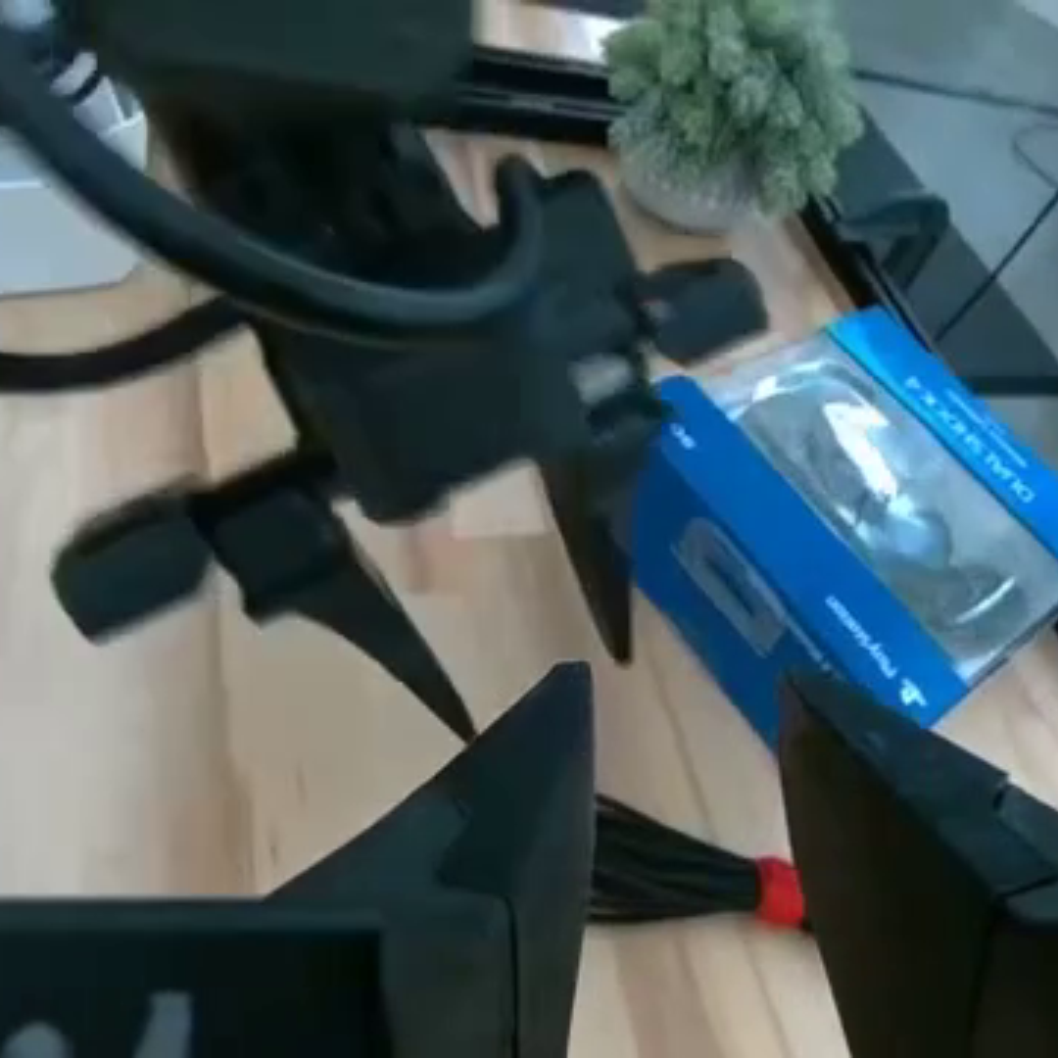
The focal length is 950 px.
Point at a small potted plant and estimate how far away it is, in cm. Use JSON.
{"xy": [727, 69], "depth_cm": 49.2}
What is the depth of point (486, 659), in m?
0.37
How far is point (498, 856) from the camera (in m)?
0.06
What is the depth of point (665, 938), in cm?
33.0
